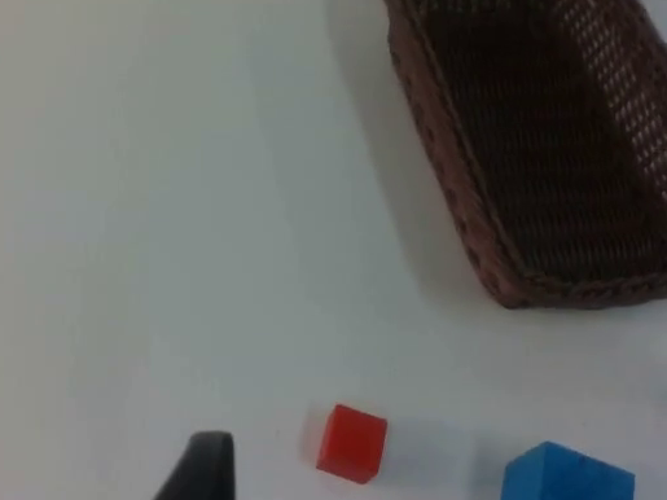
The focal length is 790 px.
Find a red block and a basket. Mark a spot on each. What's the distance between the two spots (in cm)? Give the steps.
Red block: at (351, 442), depth ≈ 41.5 cm
Basket: at (538, 122), depth ≈ 57.6 cm
Offset across the image ≈ 24.8 cm
Depth offset = 57.6 - 41.5 = 16.1 cm
Distance = √(offset across the image² + depth offset²) = √(24.8² + 16.1²) = 29.6 cm
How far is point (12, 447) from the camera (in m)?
0.413
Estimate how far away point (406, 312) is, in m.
0.491
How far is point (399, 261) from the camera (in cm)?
50.9
